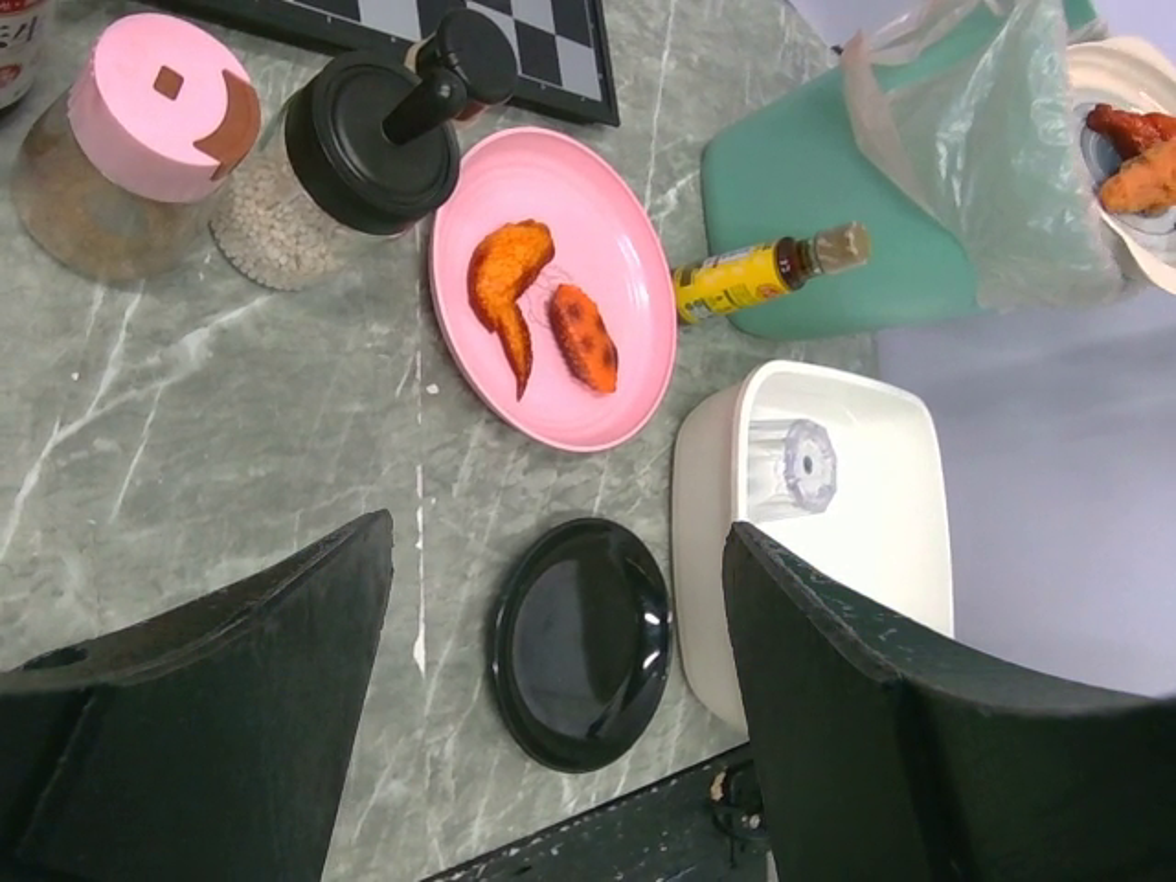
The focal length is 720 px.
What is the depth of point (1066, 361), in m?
0.723
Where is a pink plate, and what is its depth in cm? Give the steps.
Position in the image: (524, 173)
Endpoints: (479, 144), (626, 438)
Apparent size = √((626 - 479)² + (438 - 144)²) = 329 px
Physical size ≈ 19.8 cm
Distance = focal length · physical size / apparent size = 720 · 19.8 / 329 = 43.3 cm
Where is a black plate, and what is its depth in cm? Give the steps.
Position in the image: (581, 616)
Endpoints: (570, 771), (589, 518)
Apparent size = √((589 - 570)² + (771 - 518)²) = 254 px
Physical size ≈ 14.7 cm
Distance = focal length · physical size / apparent size = 720 · 14.7 / 254 = 41.7 cm
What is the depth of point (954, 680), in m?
0.068
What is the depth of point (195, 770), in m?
0.075
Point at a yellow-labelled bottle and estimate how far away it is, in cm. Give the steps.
Position in the image: (748, 276)
Endpoints: (676, 297), (869, 243)
Apparent size = √((869 - 676)² + (297 - 243)²) = 200 px
Physical size ≈ 13.6 cm
Distance = focal length · physical size / apparent size = 720 · 13.6 / 200 = 49.0 cm
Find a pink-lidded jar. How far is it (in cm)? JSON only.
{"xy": [124, 164], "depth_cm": 21.8}
